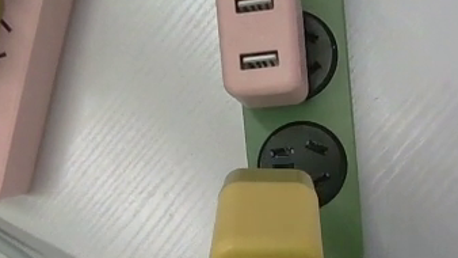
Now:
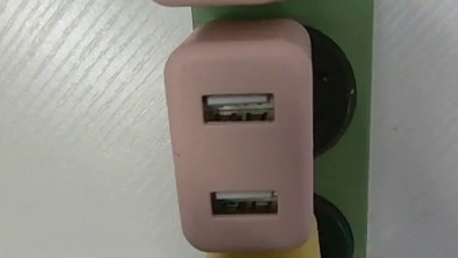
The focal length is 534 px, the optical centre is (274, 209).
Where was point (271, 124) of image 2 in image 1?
[271, 9]
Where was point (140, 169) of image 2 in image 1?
[198, 140]
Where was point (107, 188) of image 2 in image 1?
[175, 156]
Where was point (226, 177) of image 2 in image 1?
[247, 42]
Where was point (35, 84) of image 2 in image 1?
[133, 84]
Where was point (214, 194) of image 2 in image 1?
[241, 56]
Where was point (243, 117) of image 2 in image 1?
[256, 8]
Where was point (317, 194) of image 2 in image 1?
[317, 122]
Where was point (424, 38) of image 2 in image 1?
[388, 34]
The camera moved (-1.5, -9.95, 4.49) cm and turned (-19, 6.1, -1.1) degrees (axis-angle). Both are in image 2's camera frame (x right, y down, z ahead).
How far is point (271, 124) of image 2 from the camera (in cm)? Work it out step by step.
Match in image 1: (271, 9)
Lens distortion: small
With the camera's turn undone = (271, 9) rotated by (19, -6.1, 1.1) degrees = (213, -235)
Shift in y = -235 - 124 = -359 px
Pixels from centre = -235 - 209 = -444 px
Depth = (focal length * move down - pixels from centre * move ahead) / shift = (534 * (-9.95) - (-444) * 4.49) / (-359) = (-5313.3 - (-1993.56)) / (-359) = -3319.74 / (-359) = 9.2 cm
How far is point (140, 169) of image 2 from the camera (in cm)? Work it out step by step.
Match in image 1: (198, 140)
Lens distortion: small
With the camera's turn undone = (198, 140) rotated by (19, -6.1, 1.1) degrees = (130, -62)
Shift in y = -62 - 169 = -231 px
Pixels from centre = -62 - 209 = -271 px
Depth = (focal length * move down - pixels from centre * move ahead) / shift = (534 * (-9.95) - (-271) * 4.49) / (-231) = (-5313.3 - (-1216.79)) / (-231) = -4096.51 / (-231) = 17.7 cm
